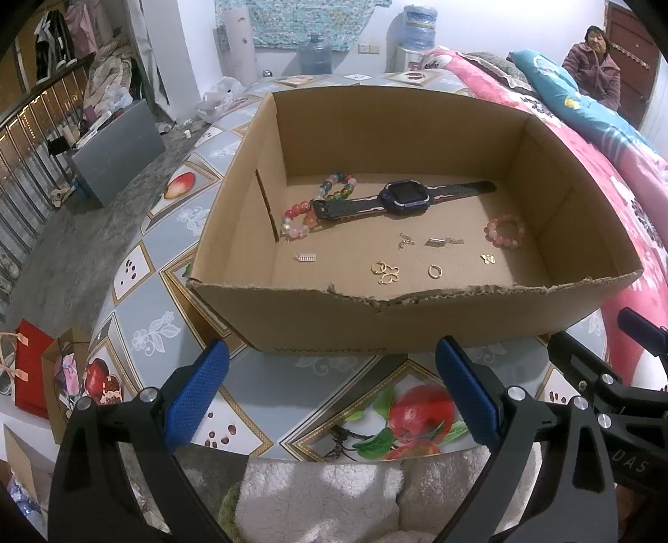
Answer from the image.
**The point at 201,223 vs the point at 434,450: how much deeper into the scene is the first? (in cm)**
Close to 12.0 cm.

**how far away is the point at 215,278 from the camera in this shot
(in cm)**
The depth is 11.5 cm.

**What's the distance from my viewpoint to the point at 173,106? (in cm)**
It's roughly 136.8 cm from the lens.

